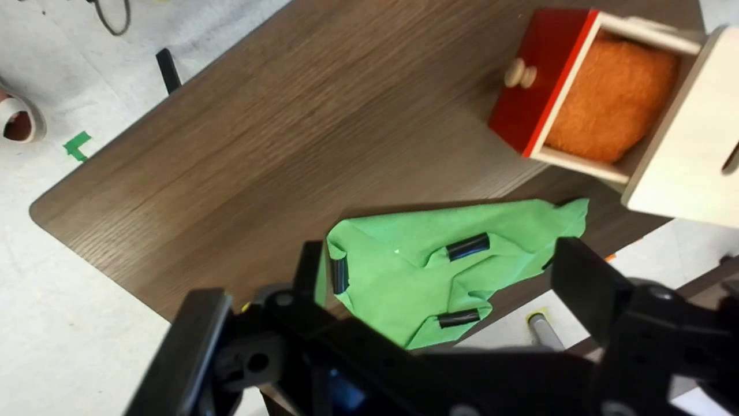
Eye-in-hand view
<question>Tell me how far into the scene the point at 533,292 sits, measured from the camera. (Unit: inches)</question>
<answer>20.9 in</answer>
<question>Is the point at 268,348 nearer to the camera than the point at 346,76, or the other way round?</question>
<answer>The point at 268,348</answer>
<question>what's the real distance the point at 124,171 to the point at 346,76
(Unit: inches)</question>
<answer>8.7 in</answer>
